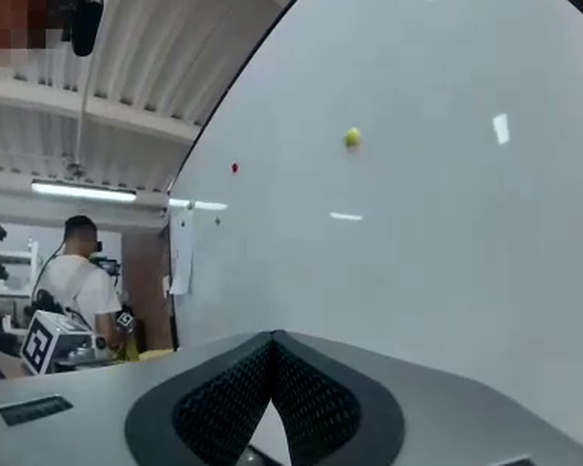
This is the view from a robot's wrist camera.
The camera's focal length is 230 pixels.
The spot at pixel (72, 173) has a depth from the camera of 64 in.
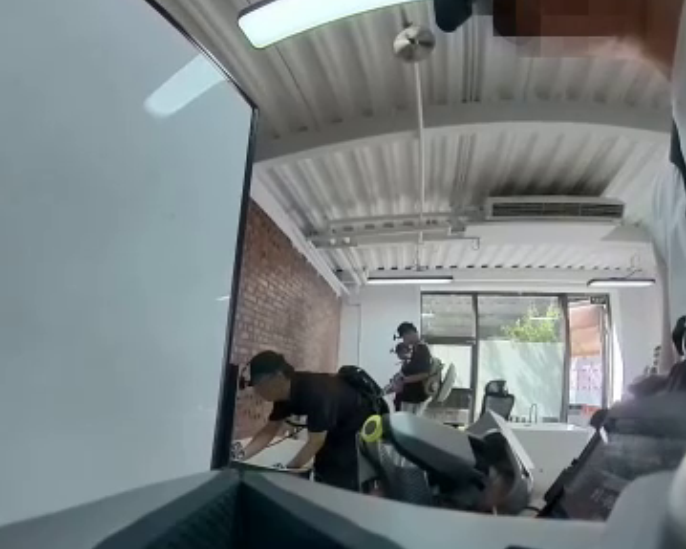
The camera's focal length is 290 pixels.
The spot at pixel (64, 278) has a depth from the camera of 8 in.
